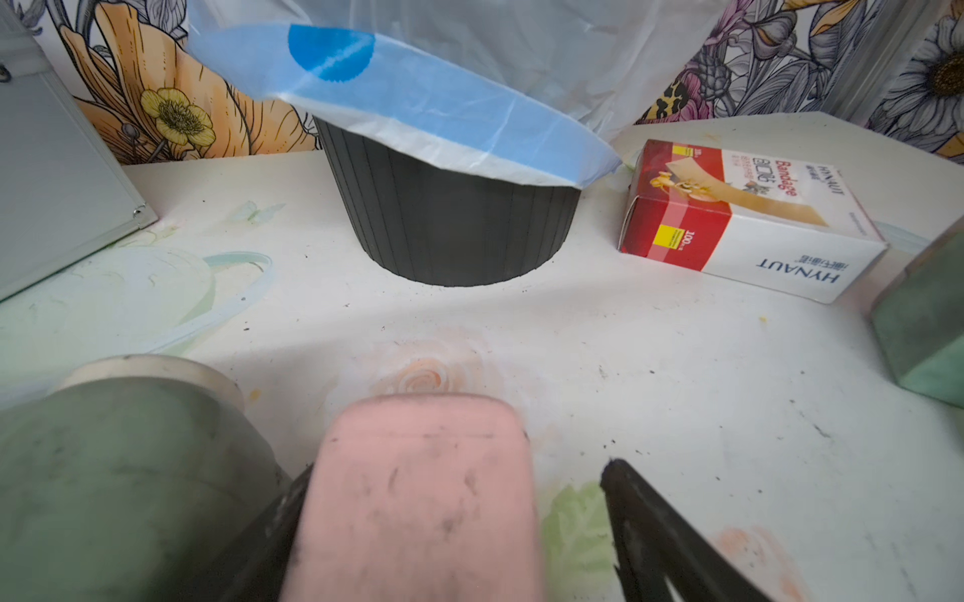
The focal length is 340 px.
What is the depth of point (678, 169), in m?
0.255
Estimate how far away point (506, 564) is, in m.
0.064
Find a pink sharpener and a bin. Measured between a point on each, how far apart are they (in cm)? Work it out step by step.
Pink sharpener: at (417, 495), depth ≈ 7.1 cm
Bin: at (453, 224), depth ≈ 19.5 cm
Offset across the image ≈ 7.6 cm
Depth offset = 19.5 - 7.1 = 12.4 cm
Total distance = sqrt(offset across the image^2 + depth offset^2) = sqrt(7.6^2 + 12.4^2) = 14.5 cm
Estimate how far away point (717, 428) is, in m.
0.163
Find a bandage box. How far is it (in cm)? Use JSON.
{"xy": [751, 219], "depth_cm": 20.7}
